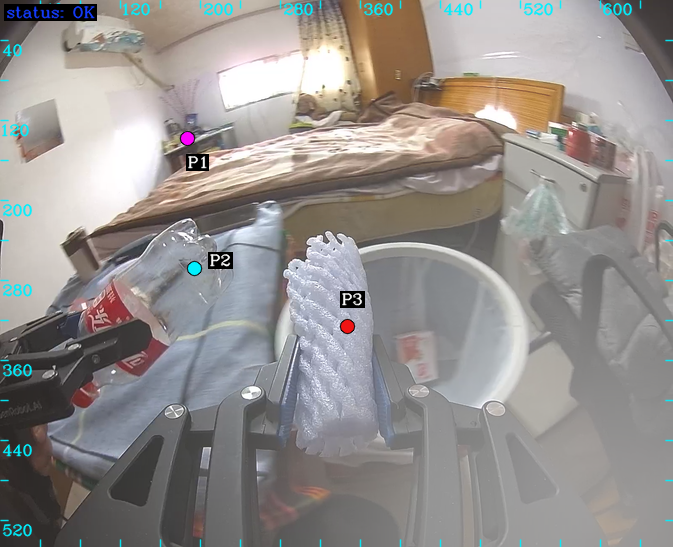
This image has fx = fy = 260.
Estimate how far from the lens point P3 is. 10 cm from the camera.
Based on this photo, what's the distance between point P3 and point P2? Close to 10 cm.
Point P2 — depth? About 14 cm from the camera.
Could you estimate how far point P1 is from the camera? About 210 cm.
